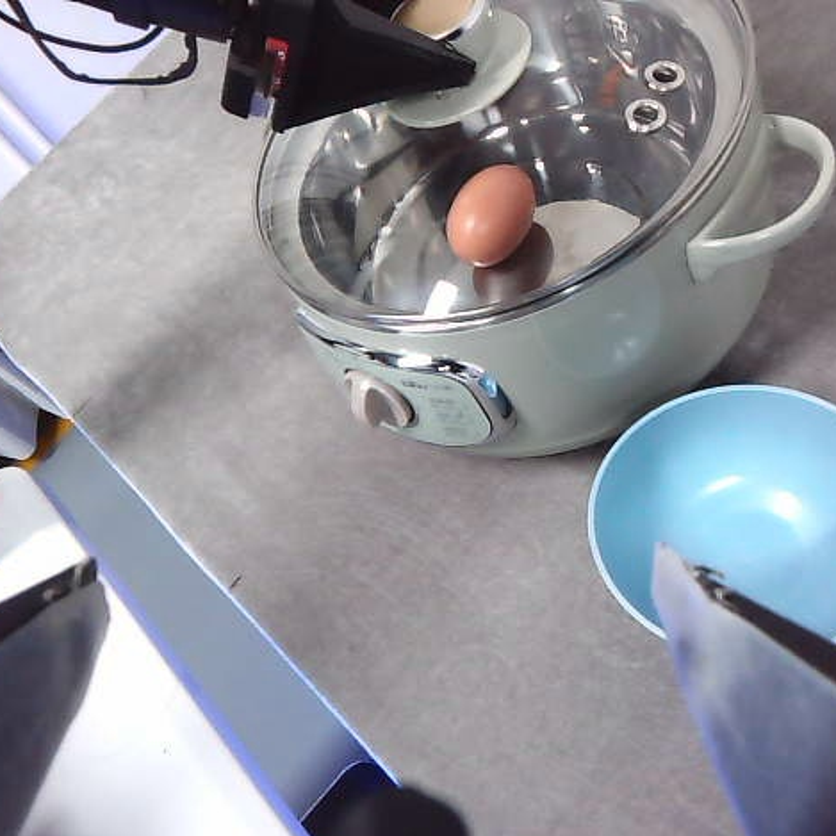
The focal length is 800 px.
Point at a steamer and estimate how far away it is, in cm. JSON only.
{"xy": [551, 350], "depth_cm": 33.5}
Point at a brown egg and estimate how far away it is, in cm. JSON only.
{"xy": [491, 216], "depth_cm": 41.9}
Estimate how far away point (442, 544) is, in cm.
43.3
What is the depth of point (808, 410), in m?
0.338
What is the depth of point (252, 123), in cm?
70.2
